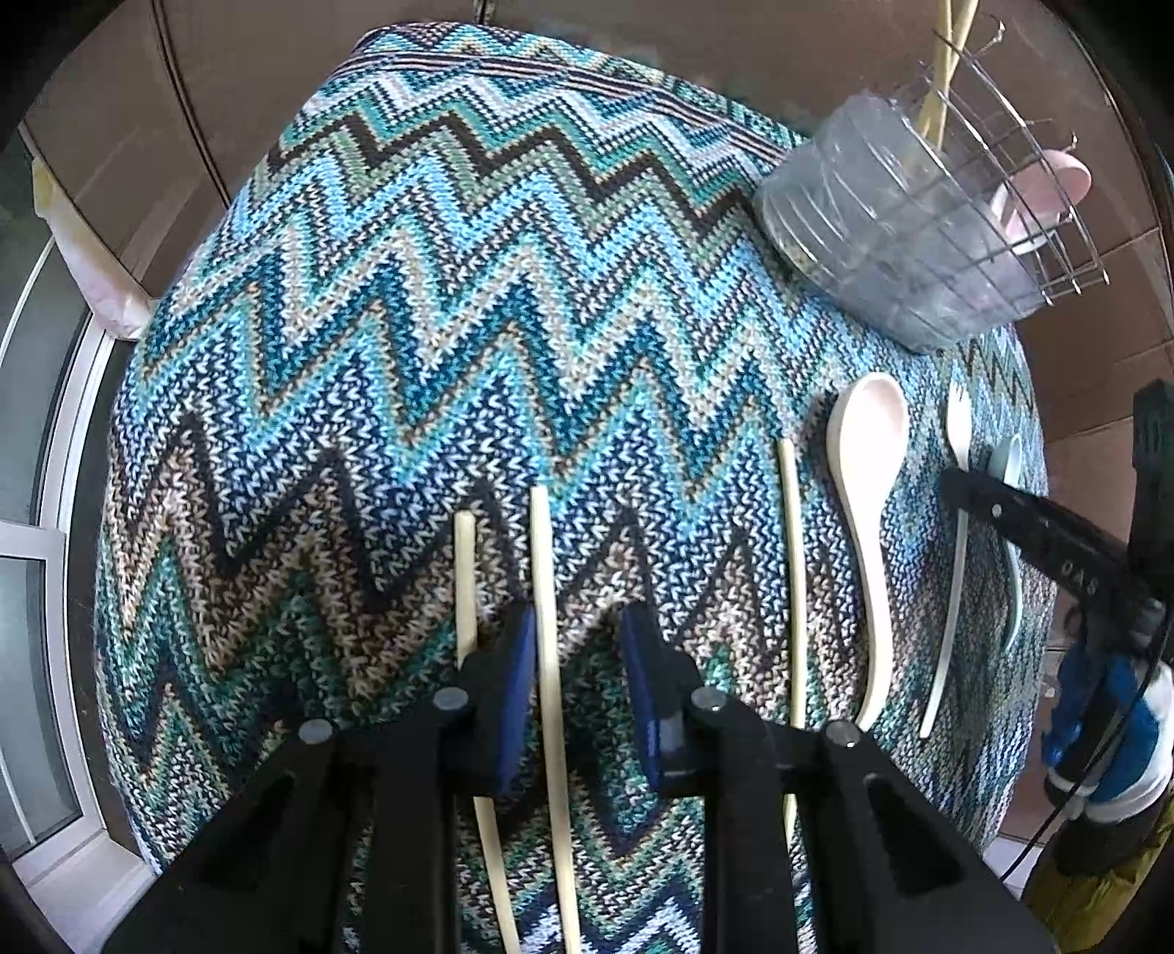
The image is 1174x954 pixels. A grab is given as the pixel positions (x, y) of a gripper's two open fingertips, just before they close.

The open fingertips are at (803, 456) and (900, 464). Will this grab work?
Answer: Yes

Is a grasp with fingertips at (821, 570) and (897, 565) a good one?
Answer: Yes

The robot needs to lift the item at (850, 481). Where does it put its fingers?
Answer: [[834, 564], [888, 564]]

